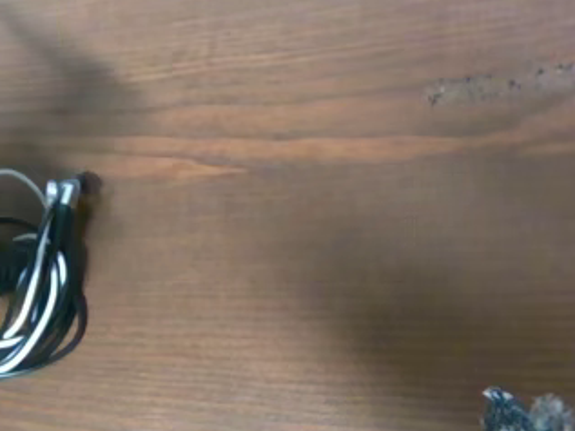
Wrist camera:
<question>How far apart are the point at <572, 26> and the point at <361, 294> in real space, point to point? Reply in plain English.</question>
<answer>Roughly 19.1 cm in a straight line.</answer>
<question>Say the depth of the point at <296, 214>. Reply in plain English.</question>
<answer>Looks like 32.5 cm.</answer>
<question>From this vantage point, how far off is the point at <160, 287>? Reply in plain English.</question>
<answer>Roughly 31.3 cm from the viewpoint.</answer>
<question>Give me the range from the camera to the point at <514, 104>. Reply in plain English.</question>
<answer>I'd say 34.2 cm.</answer>
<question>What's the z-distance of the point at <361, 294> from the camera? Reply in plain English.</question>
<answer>Around 30.0 cm.</answer>
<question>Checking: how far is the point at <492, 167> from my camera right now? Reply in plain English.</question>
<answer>Maybe 32.5 cm.</answer>
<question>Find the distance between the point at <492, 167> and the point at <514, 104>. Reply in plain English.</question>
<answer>I get 4.1 cm.</answer>
